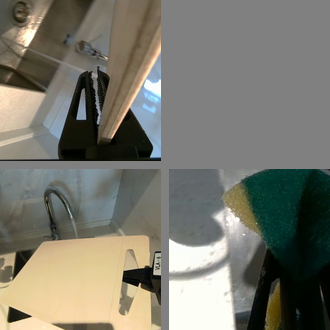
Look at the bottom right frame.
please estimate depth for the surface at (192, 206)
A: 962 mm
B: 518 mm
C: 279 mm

C

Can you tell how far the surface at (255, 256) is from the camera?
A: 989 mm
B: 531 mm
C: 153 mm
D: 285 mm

B

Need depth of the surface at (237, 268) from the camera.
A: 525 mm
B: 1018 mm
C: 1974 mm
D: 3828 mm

A

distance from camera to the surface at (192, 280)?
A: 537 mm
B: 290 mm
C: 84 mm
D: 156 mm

B

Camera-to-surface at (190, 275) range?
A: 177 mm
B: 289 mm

B

